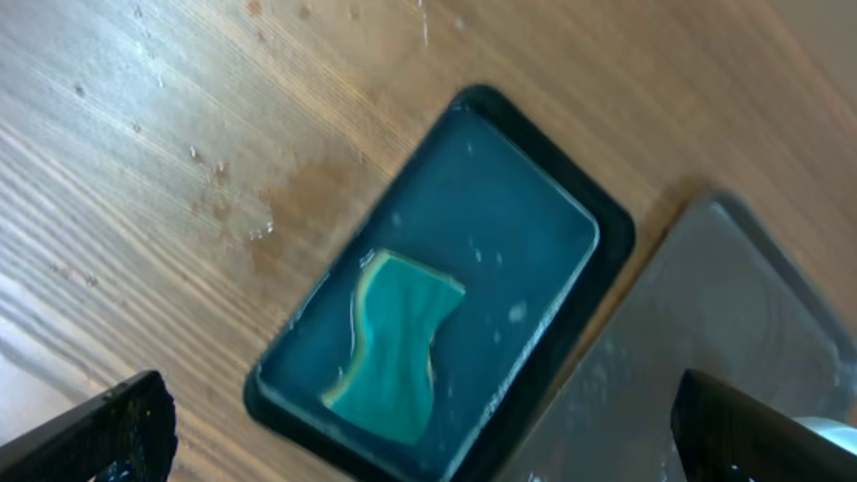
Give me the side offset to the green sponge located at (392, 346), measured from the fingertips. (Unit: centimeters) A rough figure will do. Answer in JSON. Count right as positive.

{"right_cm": -2}

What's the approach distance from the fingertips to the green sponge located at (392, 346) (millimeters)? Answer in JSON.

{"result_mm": 221}

